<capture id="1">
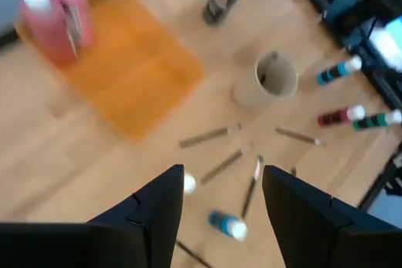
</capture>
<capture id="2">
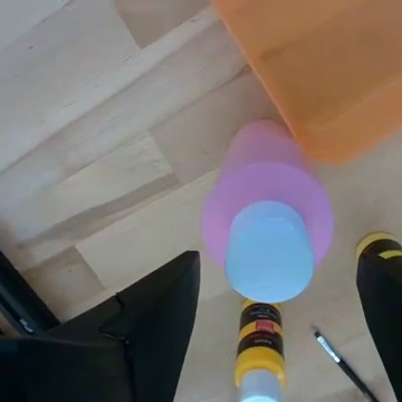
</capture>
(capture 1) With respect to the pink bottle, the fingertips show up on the right side of the frame.
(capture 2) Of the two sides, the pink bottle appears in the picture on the right.
